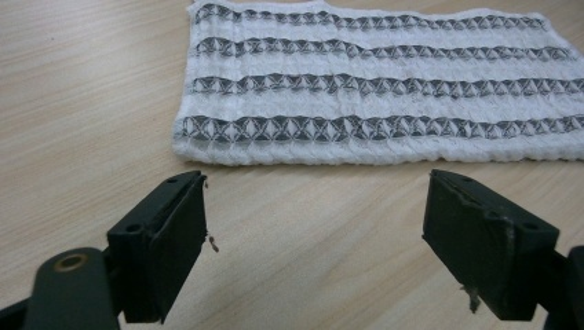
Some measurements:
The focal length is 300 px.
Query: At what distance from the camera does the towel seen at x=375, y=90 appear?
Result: 17.1 centimetres
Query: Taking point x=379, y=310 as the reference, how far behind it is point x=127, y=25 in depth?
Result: 7.7 centimetres
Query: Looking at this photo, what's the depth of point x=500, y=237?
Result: 6.4 centimetres
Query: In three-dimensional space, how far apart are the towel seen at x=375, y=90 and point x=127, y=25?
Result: 16.3 centimetres
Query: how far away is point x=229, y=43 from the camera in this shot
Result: 18.7 centimetres
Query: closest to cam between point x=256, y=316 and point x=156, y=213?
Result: point x=156, y=213
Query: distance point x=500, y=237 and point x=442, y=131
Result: 10.5 centimetres
